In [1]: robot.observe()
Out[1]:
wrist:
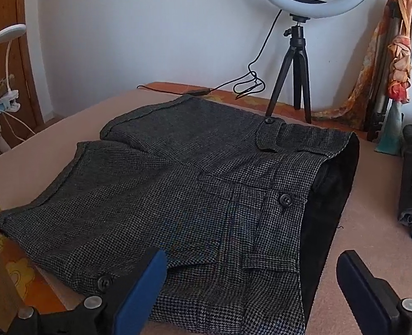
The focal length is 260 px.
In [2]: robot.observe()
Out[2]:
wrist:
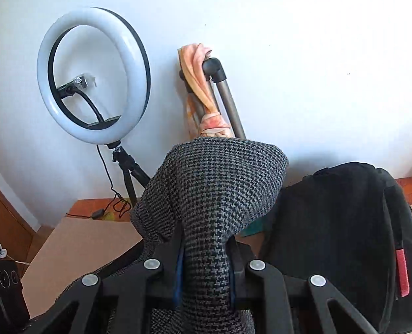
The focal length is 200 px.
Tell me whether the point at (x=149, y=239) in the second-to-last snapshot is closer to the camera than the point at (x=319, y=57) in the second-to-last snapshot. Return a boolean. True
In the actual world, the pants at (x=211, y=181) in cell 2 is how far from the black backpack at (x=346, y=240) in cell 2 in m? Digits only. 0.201
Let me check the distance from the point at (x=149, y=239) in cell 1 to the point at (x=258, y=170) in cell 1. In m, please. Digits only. 0.165
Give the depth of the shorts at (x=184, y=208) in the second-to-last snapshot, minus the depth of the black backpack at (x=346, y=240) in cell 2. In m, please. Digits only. 0.121
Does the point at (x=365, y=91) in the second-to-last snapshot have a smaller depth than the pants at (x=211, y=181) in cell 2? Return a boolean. False
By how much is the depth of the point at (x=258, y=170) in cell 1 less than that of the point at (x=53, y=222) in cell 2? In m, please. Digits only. 0.779
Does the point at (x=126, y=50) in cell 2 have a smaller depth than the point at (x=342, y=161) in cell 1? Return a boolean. True
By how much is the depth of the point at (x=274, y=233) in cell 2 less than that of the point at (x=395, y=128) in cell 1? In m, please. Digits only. 0.131
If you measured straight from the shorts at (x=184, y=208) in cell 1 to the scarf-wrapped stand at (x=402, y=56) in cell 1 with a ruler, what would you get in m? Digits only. 0.432
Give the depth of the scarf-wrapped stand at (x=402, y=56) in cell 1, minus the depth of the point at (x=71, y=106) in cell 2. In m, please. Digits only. -0.104
